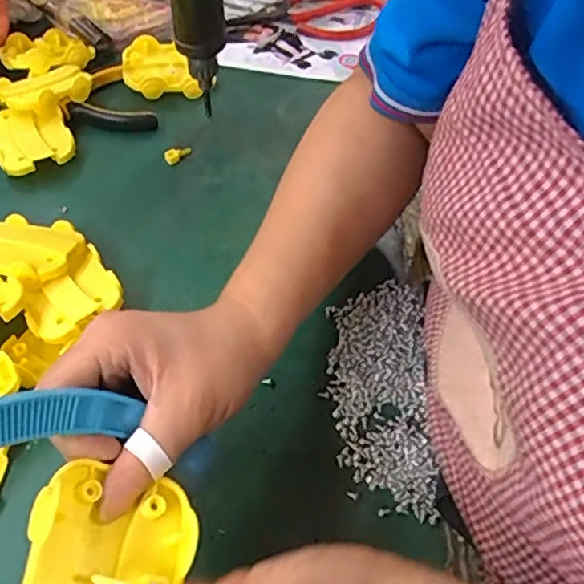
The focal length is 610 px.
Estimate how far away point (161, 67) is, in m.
0.57
